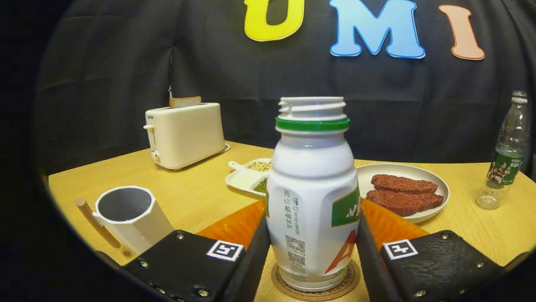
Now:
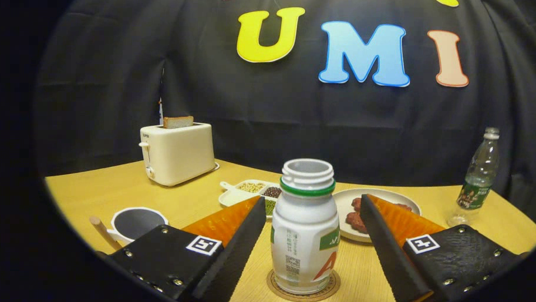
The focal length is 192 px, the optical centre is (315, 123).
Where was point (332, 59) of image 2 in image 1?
[343, 32]
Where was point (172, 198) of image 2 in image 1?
[179, 183]
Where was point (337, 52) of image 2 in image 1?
[347, 26]
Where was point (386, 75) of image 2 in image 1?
[400, 47]
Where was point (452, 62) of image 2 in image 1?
[467, 35]
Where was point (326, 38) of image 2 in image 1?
[335, 13]
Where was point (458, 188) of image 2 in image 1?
[485, 164]
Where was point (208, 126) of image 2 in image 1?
[216, 105]
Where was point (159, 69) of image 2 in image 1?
[167, 57]
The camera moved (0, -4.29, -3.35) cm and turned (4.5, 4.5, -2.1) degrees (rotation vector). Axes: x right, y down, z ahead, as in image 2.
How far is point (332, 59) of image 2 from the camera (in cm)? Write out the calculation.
Same point in image 1: (343, 32)
Lens distortion: too large to triangulate
Depth by eye ~ 67.6 cm
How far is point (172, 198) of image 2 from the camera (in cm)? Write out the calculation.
Same point in image 1: (179, 183)
Lens distortion: too large to triangulate
Depth by eye ~ 32.1 cm
